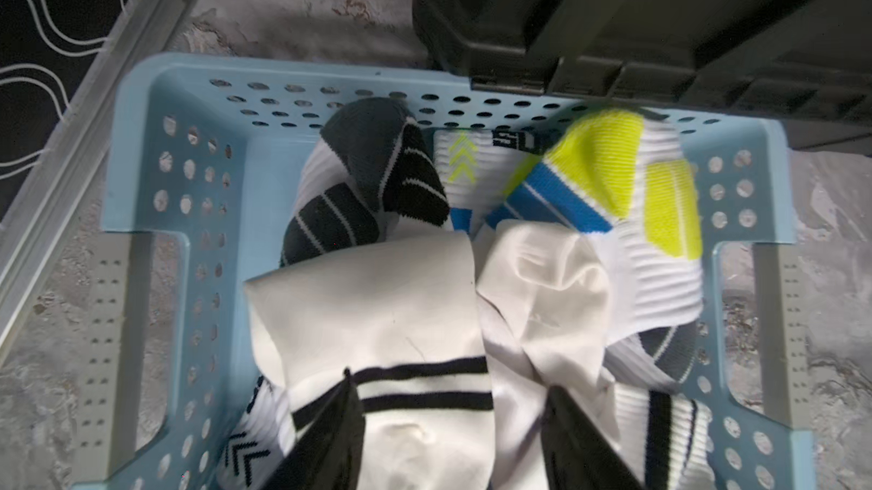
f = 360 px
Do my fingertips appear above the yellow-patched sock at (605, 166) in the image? No.
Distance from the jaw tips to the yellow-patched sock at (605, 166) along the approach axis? 8.8 cm.
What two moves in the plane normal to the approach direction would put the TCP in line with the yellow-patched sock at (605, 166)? Right 6.7 cm; up 2.9 cm.
